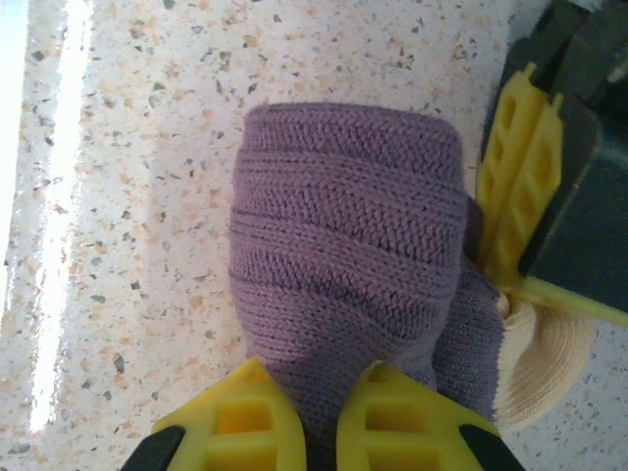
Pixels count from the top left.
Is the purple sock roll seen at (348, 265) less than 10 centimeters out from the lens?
yes
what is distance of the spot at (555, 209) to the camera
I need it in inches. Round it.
about 3 inches
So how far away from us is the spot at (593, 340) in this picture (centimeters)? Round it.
about 15 centimeters
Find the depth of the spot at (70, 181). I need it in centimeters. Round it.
about 10 centimeters
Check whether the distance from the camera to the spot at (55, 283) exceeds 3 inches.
yes
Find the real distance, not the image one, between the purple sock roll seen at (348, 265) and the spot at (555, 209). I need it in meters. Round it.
about 0.04 meters
